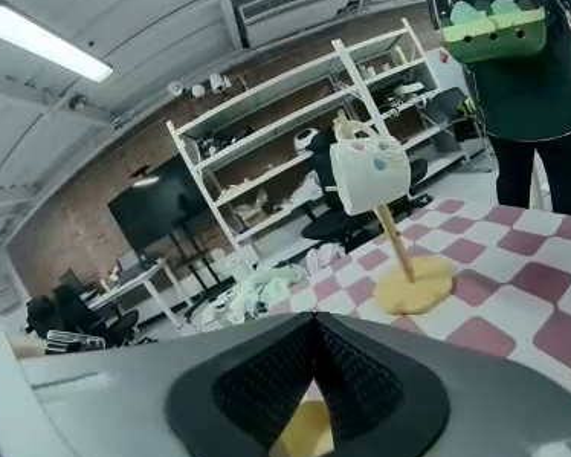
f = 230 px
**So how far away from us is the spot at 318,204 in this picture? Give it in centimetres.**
263.1 cm

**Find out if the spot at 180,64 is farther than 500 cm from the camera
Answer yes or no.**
no

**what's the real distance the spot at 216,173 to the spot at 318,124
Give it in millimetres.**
1406 mm

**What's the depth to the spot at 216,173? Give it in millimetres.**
2781 mm

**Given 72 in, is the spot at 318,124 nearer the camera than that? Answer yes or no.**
no

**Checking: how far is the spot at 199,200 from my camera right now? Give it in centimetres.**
254.3 cm

